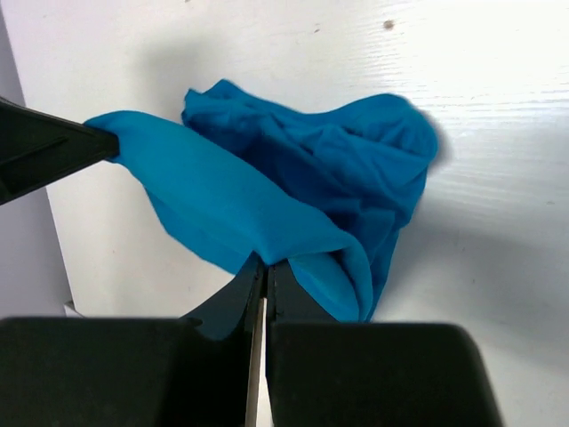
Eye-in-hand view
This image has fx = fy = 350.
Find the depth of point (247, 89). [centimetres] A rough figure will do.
31 centimetres
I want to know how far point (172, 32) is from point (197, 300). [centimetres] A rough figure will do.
31 centimetres
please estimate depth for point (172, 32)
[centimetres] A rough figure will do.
35 centimetres
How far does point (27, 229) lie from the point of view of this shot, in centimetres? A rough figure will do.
73 centimetres
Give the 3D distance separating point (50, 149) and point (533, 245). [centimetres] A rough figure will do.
32 centimetres
